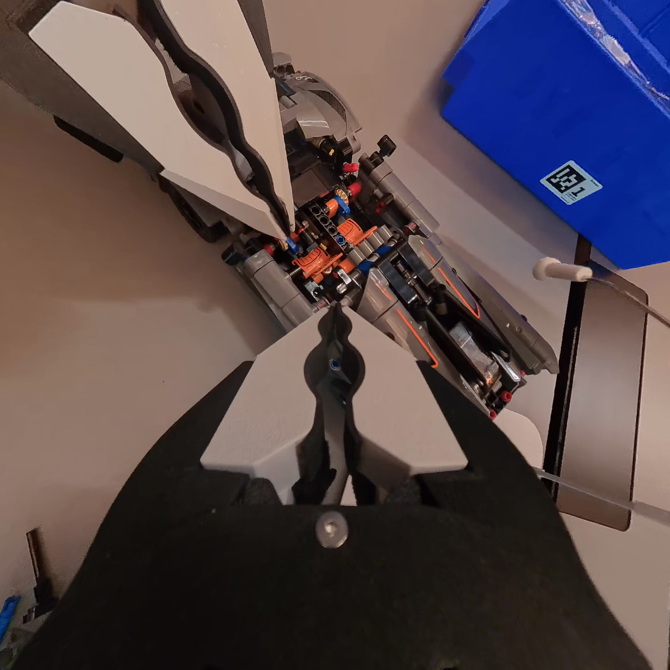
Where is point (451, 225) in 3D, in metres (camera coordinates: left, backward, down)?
(-0.106, -0.257, -0.100)

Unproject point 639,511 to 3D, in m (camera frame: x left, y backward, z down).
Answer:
(-0.112, -0.104, 0.065)

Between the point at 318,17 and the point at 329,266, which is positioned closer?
the point at 329,266

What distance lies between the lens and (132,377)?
0.567 feet

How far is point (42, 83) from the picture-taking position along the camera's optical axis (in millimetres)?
82

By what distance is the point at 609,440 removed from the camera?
0.276 metres

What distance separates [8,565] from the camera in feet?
0.478

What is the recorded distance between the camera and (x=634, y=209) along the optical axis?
252 mm

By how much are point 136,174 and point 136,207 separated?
0.024 metres

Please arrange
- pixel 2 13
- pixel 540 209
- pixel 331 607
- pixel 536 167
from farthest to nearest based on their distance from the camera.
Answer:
pixel 540 209
pixel 536 167
pixel 2 13
pixel 331 607

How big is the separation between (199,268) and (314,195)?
0.301 ft

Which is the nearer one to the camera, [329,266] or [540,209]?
[329,266]

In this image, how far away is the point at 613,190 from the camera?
247 mm

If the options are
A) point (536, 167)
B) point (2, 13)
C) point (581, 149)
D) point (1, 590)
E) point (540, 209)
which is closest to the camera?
point (2, 13)

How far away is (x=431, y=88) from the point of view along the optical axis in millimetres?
271

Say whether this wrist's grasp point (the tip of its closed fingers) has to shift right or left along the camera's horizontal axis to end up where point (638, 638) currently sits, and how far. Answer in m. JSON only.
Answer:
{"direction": "right", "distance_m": 0.274}

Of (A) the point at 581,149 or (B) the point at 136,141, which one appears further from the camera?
(A) the point at 581,149

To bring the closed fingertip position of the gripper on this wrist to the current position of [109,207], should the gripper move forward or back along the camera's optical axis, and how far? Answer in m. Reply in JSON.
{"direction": "forward", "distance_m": 0.029}

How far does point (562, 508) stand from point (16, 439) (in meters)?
0.400

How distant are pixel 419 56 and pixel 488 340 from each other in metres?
0.294

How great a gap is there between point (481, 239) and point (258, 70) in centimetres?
22.8

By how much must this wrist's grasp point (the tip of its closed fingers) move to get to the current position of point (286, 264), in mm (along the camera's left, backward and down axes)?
(29, -15, -27)

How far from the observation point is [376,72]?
0.837 ft

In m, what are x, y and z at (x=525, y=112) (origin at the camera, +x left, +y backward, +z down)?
(-0.155, -0.229, -0.182)

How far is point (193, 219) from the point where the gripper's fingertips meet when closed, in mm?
110

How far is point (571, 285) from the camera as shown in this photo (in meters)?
0.298

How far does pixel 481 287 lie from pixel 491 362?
0.161 feet
